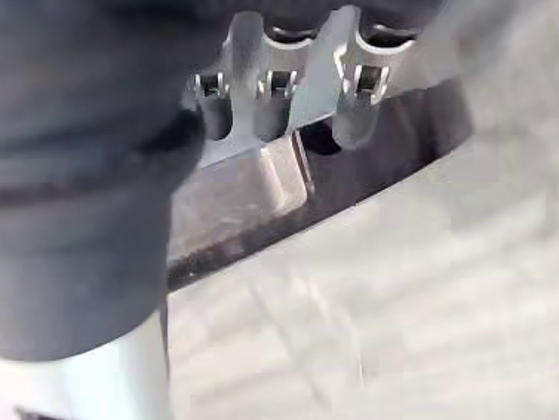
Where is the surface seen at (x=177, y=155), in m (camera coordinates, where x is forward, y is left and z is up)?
(0.060, 0.014, 0.008)

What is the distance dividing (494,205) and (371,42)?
1.675 ft

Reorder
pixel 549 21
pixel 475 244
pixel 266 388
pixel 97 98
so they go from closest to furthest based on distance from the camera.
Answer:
pixel 97 98
pixel 549 21
pixel 475 244
pixel 266 388

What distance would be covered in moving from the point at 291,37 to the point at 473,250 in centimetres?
55.1

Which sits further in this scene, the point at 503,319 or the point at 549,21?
the point at 503,319

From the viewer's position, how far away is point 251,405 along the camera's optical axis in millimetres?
1045

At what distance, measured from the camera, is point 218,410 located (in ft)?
3.737

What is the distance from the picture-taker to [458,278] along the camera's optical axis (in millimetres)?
643

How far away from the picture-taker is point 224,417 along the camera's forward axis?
1.133 meters

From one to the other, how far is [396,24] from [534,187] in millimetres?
508

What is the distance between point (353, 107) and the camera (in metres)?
0.154

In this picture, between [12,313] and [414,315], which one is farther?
[414,315]

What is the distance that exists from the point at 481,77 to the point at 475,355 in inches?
15.27

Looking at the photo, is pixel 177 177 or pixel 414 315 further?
pixel 414 315

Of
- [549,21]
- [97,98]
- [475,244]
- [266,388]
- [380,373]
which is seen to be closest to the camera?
[97,98]

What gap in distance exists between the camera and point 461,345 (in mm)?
678

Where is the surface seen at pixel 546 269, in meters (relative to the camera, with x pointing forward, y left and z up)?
(0.576, -0.325, -0.071)

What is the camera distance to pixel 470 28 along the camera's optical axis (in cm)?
52.7

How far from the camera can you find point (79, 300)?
0.193 feet

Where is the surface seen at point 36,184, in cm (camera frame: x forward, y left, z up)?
(5.0, 2.8, 0.3)

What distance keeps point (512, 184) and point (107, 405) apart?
0.585m

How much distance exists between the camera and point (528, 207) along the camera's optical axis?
0.561m

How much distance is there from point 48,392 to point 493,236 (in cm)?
61.5
